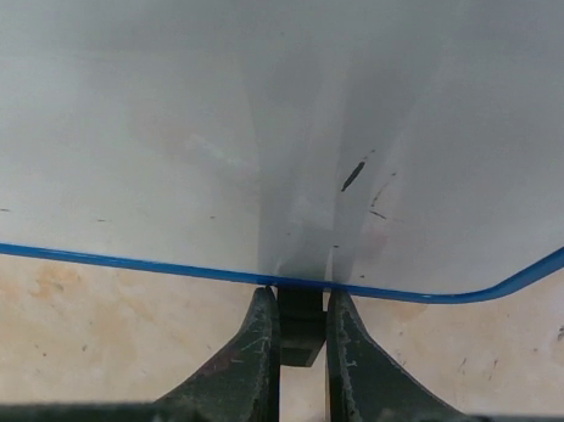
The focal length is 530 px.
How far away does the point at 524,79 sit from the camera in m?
0.074

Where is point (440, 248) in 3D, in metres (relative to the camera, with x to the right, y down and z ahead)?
(0.038, 0.009, 0.123)

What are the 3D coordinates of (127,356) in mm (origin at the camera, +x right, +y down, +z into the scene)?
(-49, 47, 172)

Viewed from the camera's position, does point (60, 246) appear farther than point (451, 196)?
Yes

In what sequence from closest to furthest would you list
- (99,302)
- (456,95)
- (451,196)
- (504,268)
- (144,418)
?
(144,418) < (456,95) < (451,196) < (504,268) < (99,302)

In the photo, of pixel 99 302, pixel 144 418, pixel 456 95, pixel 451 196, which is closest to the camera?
pixel 144 418

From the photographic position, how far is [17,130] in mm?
97

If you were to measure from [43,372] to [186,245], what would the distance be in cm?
7.8

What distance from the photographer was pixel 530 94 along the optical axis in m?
0.076

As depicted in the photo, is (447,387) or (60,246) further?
(447,387)

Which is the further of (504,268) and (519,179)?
(504,268)

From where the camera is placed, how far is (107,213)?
4.83 inches

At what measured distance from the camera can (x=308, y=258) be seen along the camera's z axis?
0.134 meters

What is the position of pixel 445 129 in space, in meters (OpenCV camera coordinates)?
(0.027, -0.013, 0.085)

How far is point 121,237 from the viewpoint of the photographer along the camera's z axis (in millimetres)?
133

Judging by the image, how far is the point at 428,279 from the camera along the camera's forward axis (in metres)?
0.140

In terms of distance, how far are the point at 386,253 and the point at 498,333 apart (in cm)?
7.5

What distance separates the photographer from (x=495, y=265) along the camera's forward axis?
129 mm

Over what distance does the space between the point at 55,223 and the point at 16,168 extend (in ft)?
0.076

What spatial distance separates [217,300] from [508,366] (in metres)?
0.104

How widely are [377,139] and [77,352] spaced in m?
0.129

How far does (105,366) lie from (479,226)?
0.126 m

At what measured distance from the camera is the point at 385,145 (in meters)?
0.091
